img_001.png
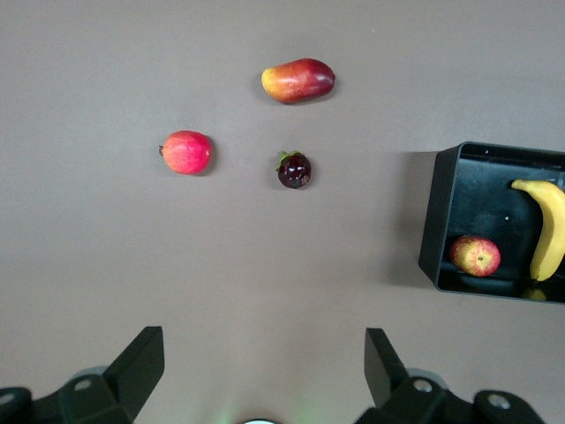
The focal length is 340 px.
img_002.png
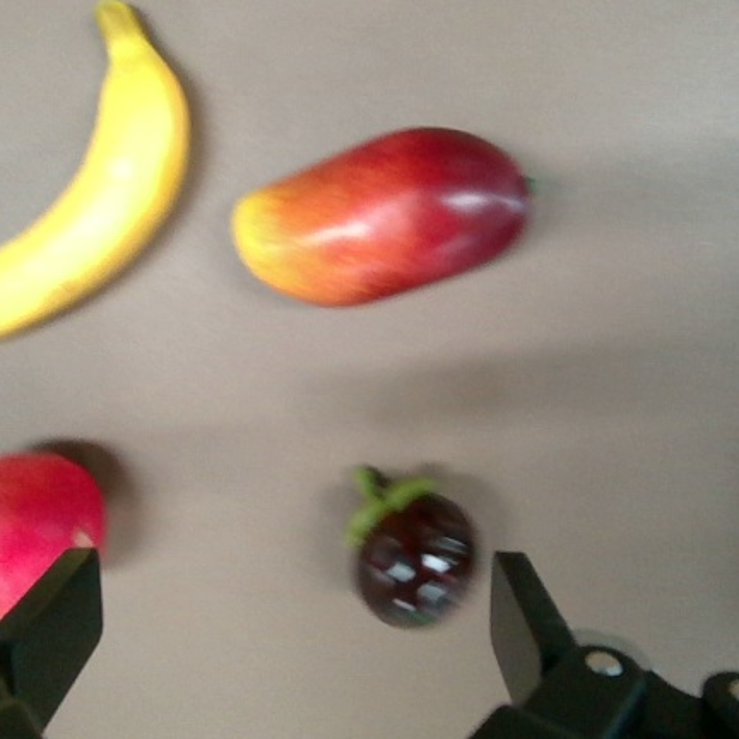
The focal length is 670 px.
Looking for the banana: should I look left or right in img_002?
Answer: Left
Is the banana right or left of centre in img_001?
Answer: Right
